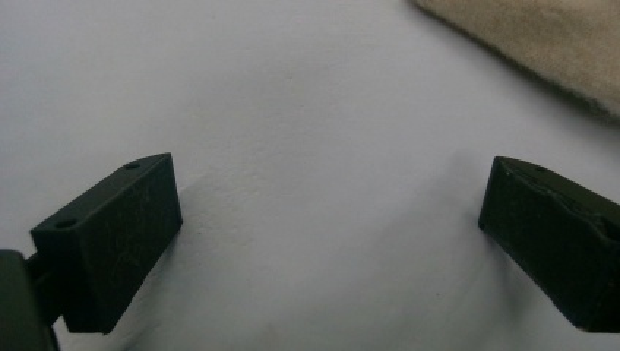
Pixel (179,111) vs pixel (306,310): is the first one nearer the camera?
A. No B. Yes
A.

Give me the depth of pixel (50,174).
A. 4.0 inches B. 2.4 inches C. 6.6 inches
A.

Is pixel (202,31) at less than 10 inches from the camera?
A. Yes B. No
A.

